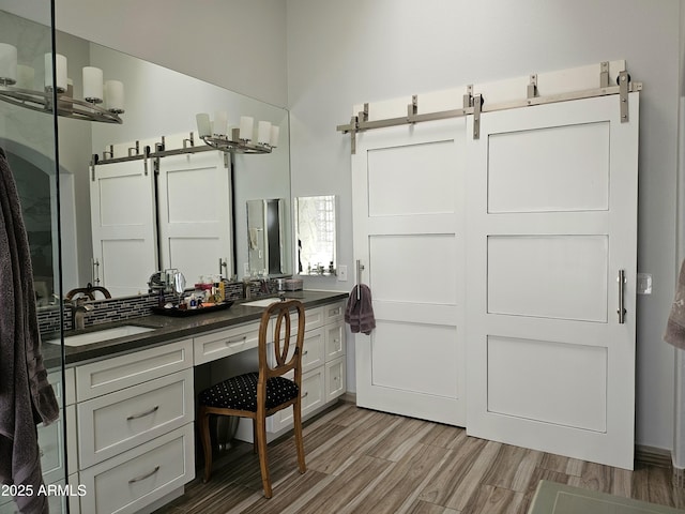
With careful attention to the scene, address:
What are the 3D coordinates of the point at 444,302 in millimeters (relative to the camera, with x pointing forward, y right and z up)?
(3260, 679, -302)

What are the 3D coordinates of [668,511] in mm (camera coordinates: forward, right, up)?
(1309, 869, -678)

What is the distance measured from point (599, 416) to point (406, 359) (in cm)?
122

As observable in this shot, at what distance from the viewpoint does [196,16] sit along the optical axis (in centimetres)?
314

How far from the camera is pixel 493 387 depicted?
3.04 meters

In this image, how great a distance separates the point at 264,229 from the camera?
368cm

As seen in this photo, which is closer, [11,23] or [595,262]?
[11,23]

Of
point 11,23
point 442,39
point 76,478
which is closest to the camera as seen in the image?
point 11,23

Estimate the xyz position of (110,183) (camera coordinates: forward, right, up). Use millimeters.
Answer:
(2543, -1200, 380)

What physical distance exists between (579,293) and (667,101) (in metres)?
1.12

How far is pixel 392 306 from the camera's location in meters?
3.44

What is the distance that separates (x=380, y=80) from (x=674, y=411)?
272 cm

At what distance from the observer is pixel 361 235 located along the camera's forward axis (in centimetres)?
353

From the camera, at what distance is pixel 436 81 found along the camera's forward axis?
329 centimetres

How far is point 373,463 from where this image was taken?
2758 millimetres

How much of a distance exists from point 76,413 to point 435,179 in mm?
2400

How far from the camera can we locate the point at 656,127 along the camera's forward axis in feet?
8.68

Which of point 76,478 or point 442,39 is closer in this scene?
point 76,478

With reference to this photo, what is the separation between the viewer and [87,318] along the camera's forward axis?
7.96 feet

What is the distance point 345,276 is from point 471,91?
1555 millimetres

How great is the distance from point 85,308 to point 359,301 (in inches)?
69.6

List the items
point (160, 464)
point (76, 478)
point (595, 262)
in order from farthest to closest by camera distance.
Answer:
point (595, 262), point (160, 464), point (76, 478)

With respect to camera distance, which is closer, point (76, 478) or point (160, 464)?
point (76, 478)
